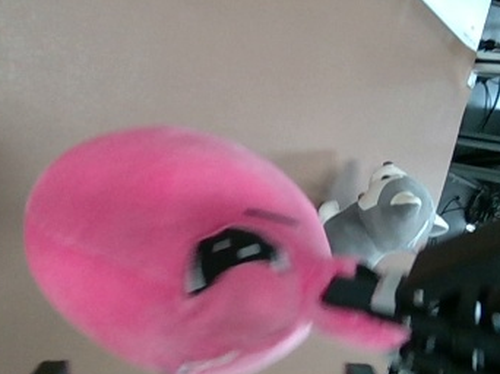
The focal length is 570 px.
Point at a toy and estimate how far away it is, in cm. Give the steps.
Position in the image: (164, 259)
Edge pixels: (93, 138), (266, 365)
Size in the image = √((266 - 93)² + (365 - 138)²) = 285 px
True size ≈ 17.2 cm
Distance = focal length × true size / size in the image = 570 × 17.2 / 285 = 34.4 cm
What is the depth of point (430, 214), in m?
0.814
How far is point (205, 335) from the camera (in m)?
0.308
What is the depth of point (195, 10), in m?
0.630
